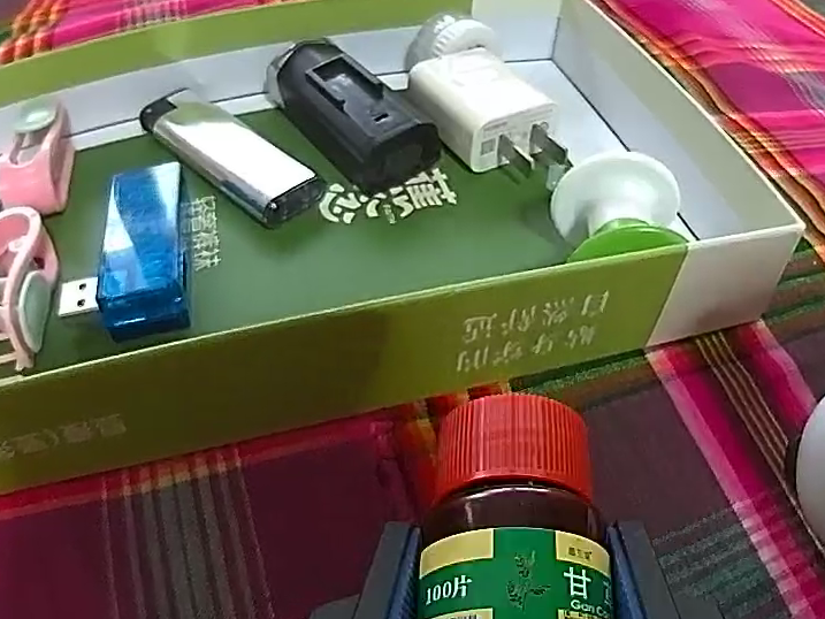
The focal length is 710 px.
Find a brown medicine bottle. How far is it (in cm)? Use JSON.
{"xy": [512, 591], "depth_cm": 9.4}
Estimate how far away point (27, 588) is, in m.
0.118
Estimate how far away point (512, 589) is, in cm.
9.5
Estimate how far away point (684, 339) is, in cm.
18.0
